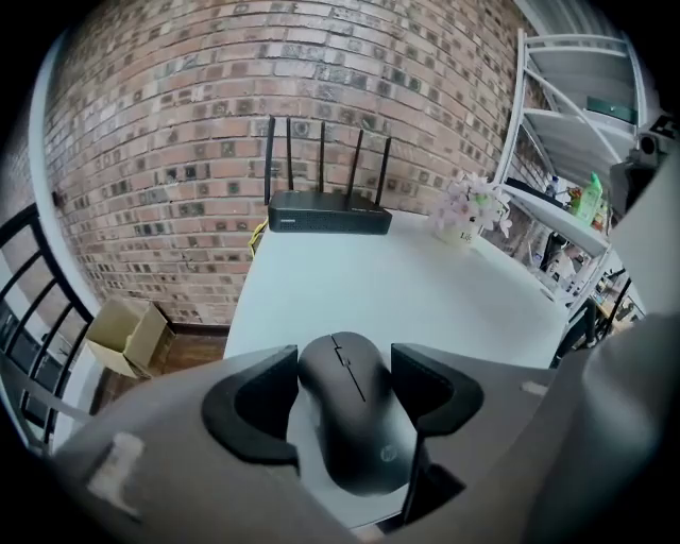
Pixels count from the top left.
Q: Determine whether the spot at (275, 381) or the spot at (403, 267) is closer to the camera.
a: the spot at (275, 381)
b: the spot at (403, 267)
A: a: the spot at (275, 381)
Q: What's the length of the vector from the black mouse located at (351, 415) to the spot at (341, 376)?
A: 2.2 cm
Q: What is the depth value of the black mouse located at (351, 415)?
a: 3.3 cm
b: 21.6 cm
c: 11.6 cm
d: 6.2 cm
A: d: 6.2 cm
Q: Determine the distance from the spot at (339, 290) to the spot at (275, 381).
a: 12.6 cm
b: 25.8 cm
c: 52.5 cm
A: a: 12.6 cm
Q: Depth comparison between the spot at (474, 275) and the spot at (304, 398): which is farther?
a: the spot at (474, 275)
b: the spot at (304, 398)
A: a: the spot at (474, 275)
Q: Give me the range from the camera to the spot at (341, 376).
a: 17.0 cm
b: 3.7 cm
c: 36.3 cm
d: 8.0 cm
A: d: 8.0 cm
